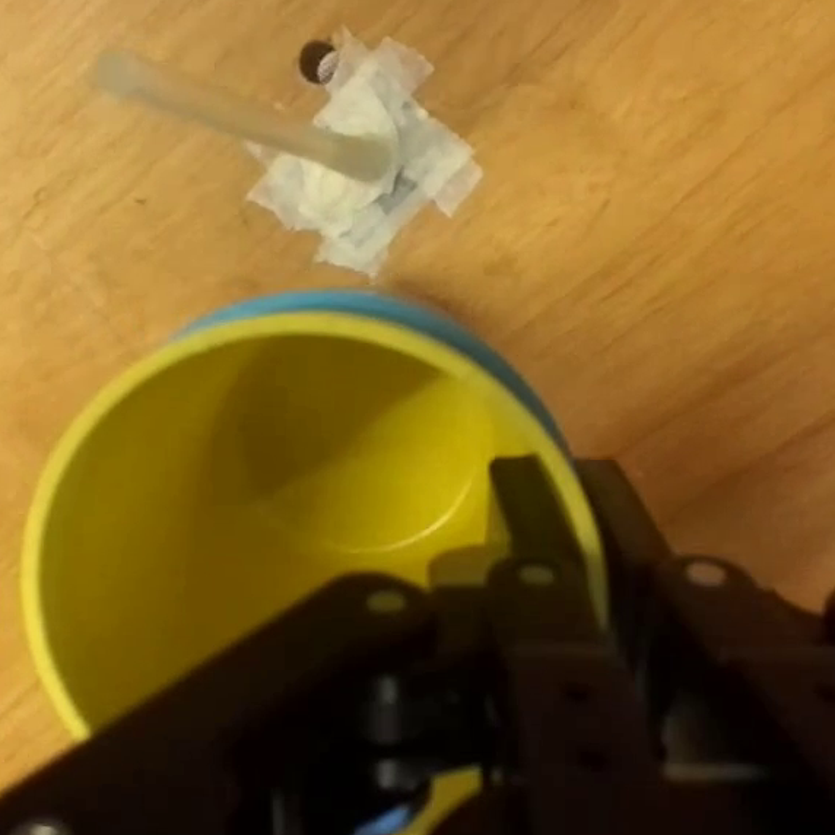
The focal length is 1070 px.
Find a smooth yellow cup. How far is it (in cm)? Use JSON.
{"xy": [273, 464], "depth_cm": 23.0}
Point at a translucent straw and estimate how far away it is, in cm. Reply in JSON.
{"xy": [358, 155], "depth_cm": 22.9}
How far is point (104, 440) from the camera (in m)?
0.16
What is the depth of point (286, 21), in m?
0.24
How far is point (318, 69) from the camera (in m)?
0.24
